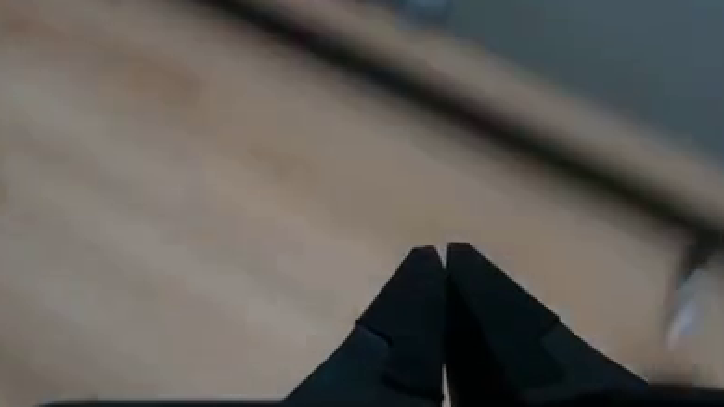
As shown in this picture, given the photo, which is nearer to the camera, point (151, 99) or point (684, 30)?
point (151, 99)

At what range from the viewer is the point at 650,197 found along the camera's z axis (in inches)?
12.65

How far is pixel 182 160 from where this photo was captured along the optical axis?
1.233 ft

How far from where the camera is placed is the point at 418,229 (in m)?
0.35

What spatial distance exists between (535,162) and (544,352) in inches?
11.03

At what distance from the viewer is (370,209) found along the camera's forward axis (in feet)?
1.16

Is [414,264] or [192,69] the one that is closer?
[414,264]

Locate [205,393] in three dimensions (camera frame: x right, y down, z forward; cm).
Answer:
(-9.4, 11.3, 37.1)

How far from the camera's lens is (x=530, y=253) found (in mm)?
337

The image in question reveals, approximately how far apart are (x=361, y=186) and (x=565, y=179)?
11.5 cm

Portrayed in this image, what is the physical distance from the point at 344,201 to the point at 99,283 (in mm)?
165

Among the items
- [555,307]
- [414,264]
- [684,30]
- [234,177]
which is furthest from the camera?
[684,30]

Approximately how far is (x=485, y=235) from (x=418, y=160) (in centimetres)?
5.7

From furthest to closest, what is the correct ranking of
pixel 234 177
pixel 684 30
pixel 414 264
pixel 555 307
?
pixel 684 30 → pixel 234 177 → pixel 555 307 → pixel 414 264

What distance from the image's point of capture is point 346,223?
1.170 ft

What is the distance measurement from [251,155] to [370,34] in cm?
10.2

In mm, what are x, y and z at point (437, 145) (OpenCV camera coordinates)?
(43, -33, 348)

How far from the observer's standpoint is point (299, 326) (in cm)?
36.0

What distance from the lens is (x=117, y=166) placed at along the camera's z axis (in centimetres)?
38.4

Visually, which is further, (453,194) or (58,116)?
(58,116)

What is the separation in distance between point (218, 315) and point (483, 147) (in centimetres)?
18.6

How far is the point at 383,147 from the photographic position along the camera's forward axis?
1.159ft

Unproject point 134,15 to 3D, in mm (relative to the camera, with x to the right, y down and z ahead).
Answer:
(-146, -121, 383)
